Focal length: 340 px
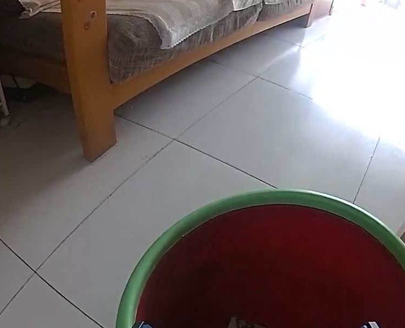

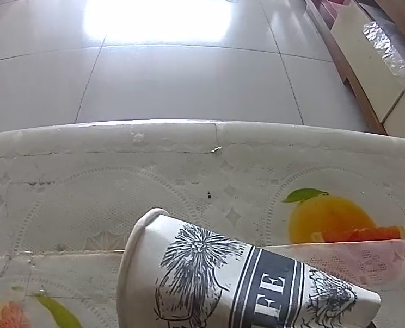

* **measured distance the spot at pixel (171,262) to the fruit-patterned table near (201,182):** 2.9 inches.
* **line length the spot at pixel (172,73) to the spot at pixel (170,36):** 9.2 inches.
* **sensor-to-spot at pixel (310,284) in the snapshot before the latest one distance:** 12.4 inches.
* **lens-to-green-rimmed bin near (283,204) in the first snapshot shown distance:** 11.2 inches.
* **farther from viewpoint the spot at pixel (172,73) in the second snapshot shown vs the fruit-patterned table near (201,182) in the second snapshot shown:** The spot at pixel (172,73) in the second snapshot shown.
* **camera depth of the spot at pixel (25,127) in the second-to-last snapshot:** 44.7 inches.
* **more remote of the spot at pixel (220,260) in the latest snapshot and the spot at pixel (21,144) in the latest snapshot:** The spot at pixel (21,144) in the latest snapshot.
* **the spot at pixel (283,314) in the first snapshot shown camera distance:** 13.6 inches.
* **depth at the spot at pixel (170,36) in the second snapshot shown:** 43.5 inches.
